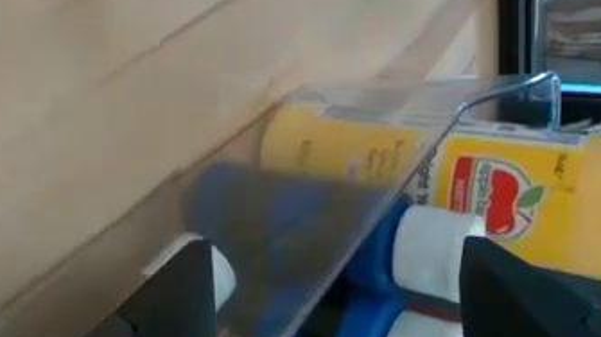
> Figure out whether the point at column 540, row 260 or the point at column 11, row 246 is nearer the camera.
the point at column 11, row 246
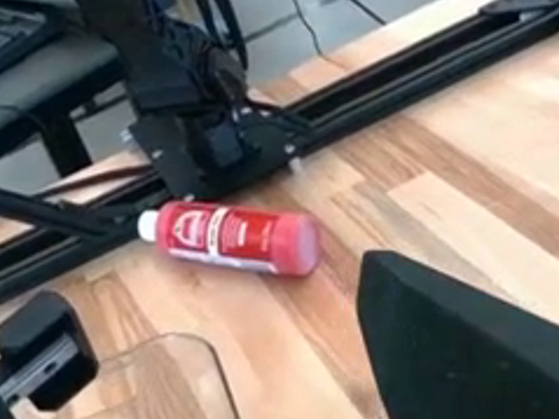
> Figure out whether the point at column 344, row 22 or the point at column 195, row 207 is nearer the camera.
the point at column 195, row 207
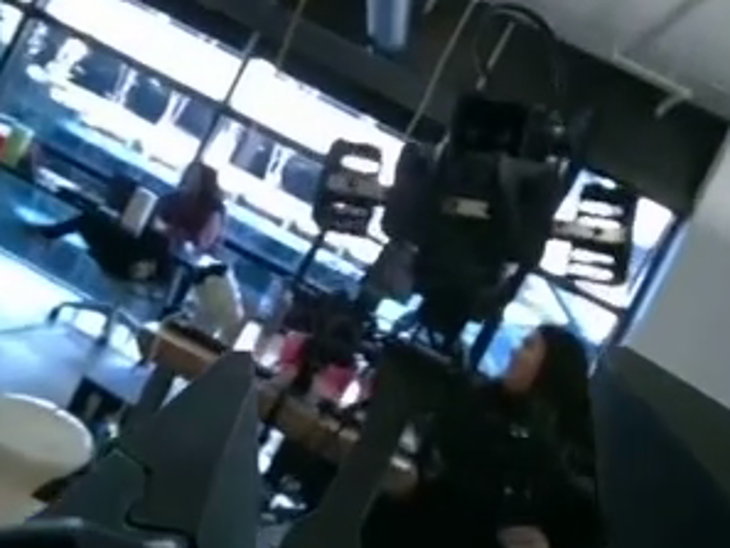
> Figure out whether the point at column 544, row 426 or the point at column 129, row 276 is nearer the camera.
the point at column 544, row 426
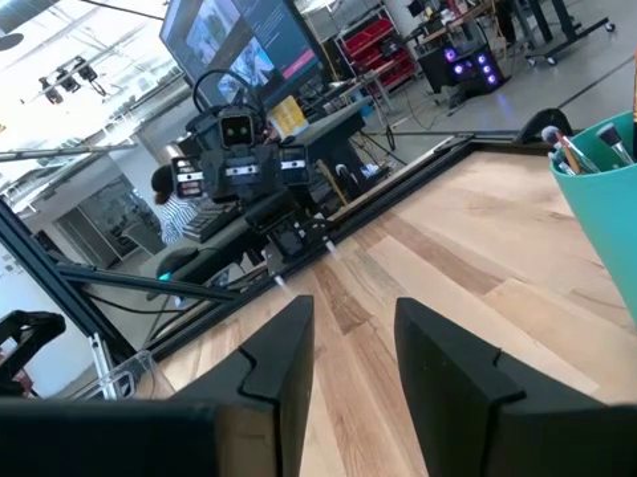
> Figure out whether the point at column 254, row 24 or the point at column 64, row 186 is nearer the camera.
the point at column 254, row 24
